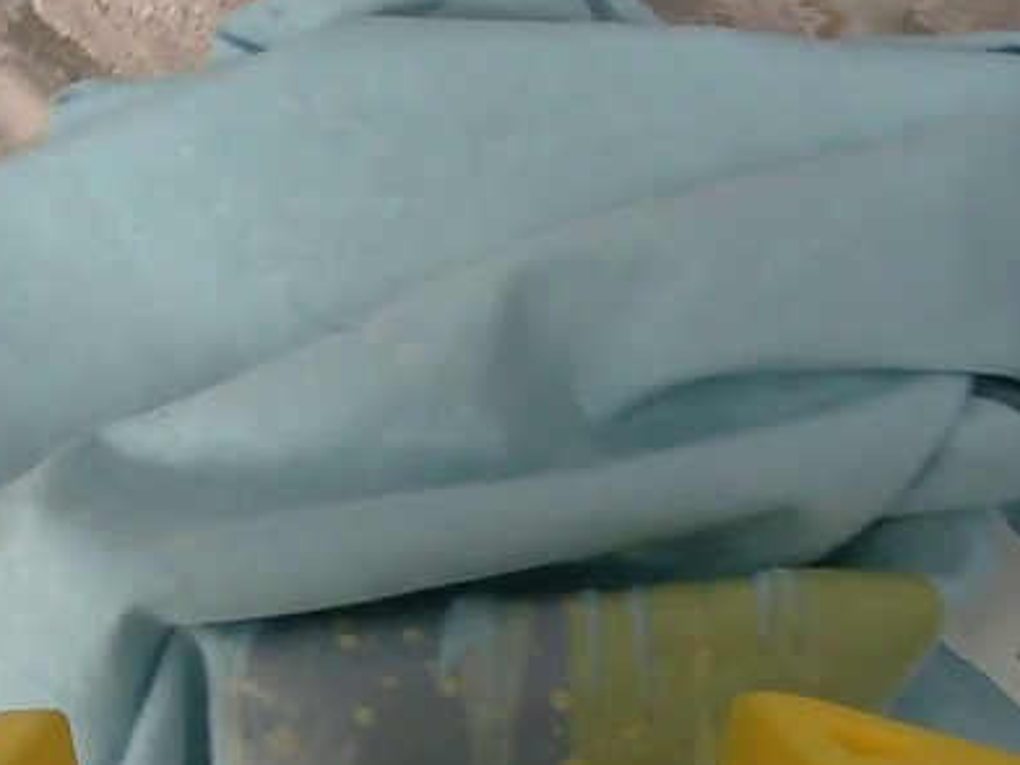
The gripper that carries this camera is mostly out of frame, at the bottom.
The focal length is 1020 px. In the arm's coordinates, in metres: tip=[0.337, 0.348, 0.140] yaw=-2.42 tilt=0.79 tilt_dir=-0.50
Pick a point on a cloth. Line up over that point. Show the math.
Cloth: at (500, 287)
Where the gripper would land: (473, 732)
Error right in the picture ≈ 0.006 m
Error up in the picture ≈ 0.056 m
Picture right, in the arm's axes = (cos(yaw), sin(yaw)) = (cos(-2.42), sin(-2.42)) = (-0.751, -0.661)
Picture up, in the arm's axes = (-sin(yaw), cos(yaw)) = (0.661, -0.751)
Move = error right × picture right + error up × picture up = 0.006 × (-0.751, -0.661) + 0.056 × (0.661, -0.751) = (0.033, -0.046) m
Goal = tip + move = (0.337, 0.348) + (0.033, -0.046) = (0.370, 0.302) m
Distance to move = √(0.033² + (-0.046)²) = 0.057 m
Lined up before moving (within 0.02 m)? 0.057 ≥ 0.02, so no
